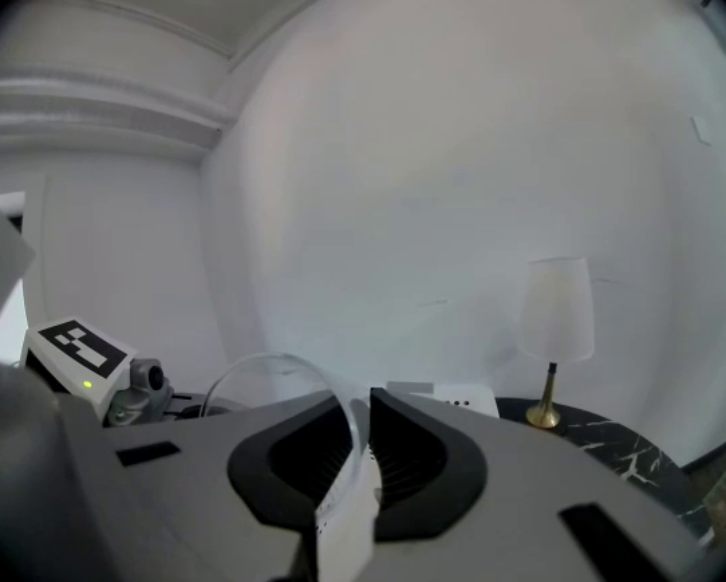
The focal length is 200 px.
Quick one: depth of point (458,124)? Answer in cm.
approx. 38.8 cm
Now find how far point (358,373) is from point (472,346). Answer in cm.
approx. 37.8 cm
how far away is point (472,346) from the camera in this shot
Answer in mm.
approx. 475 mm
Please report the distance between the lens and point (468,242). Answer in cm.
approx. 44.2 cm
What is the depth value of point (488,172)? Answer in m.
approx. 0.388 m
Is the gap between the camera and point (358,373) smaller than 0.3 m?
no
